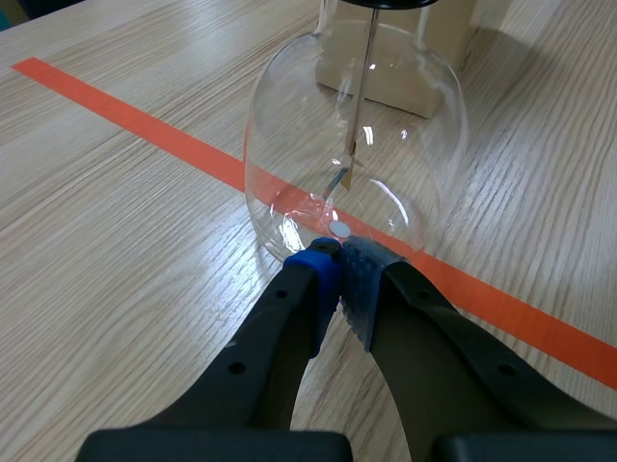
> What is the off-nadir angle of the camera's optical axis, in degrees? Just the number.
38
